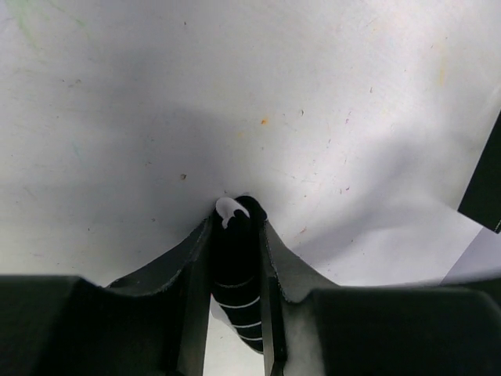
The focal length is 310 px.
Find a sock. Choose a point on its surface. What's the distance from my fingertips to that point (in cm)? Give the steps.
Where the fingertips would meet: at (237, 226), depth: about 14.9 cm
Sock: at (235, 266), depth: about 14.2 cm
Ahead = object depth - fingertip depth = 14.2 - 14.9 = -0.7 cm
Right of the fingertips: about -0.1 cm
Down from the fingertips: about 1.8 cm
Distance = sqrt(ahead^2 + right^2 + down^2) = sqrt((-0.7)^2 + (-0.1)^2 + 1.8^2) = 1.9 cm
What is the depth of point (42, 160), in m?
0.096
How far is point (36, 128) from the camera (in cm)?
9.0
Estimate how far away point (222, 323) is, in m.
0.209
